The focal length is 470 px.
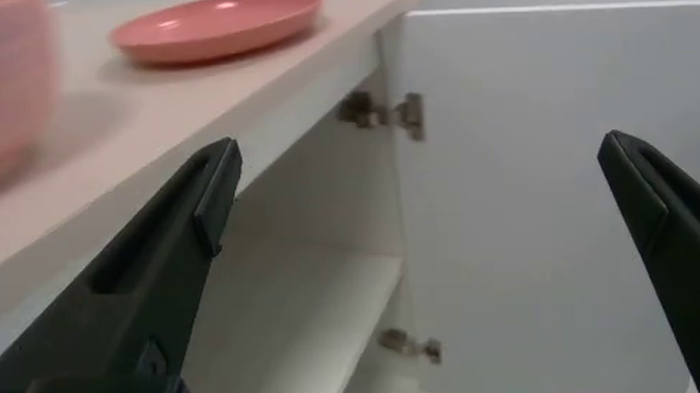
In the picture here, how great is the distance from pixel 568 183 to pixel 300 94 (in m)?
0.342

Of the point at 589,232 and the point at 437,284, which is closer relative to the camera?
the point at 589,232

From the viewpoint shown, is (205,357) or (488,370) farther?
(488,370)

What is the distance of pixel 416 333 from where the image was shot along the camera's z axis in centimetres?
72.9

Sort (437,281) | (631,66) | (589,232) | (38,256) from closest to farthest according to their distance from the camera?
(38,256) → (631,66) → (589,232) → (437,281)

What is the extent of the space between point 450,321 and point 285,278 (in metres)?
0.255

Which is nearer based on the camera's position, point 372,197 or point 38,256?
point 38,256

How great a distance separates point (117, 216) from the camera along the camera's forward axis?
0.779 feet

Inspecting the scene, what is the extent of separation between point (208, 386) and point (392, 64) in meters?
0.438

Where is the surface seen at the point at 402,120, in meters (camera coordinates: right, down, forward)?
(0.063, -0.090, 0.545)

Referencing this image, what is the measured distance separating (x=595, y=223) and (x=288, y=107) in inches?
16.11

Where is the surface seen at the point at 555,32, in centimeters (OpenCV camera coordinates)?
(21.2, -16.9, 46.0)

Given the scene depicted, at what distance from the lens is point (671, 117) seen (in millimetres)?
456

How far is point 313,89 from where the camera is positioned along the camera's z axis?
1.334 ft

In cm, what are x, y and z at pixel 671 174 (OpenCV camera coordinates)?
(7.3, -0.5, 9.9)

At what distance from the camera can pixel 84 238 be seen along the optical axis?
224 millimetres

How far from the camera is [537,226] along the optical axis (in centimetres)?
57.9

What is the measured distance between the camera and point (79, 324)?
0.076 meters

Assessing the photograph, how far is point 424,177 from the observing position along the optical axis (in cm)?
58.0

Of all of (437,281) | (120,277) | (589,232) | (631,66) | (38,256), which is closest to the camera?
(120,277)

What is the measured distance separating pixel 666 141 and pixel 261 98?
0.427m

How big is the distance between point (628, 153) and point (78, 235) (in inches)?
8.78

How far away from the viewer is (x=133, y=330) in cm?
7.7
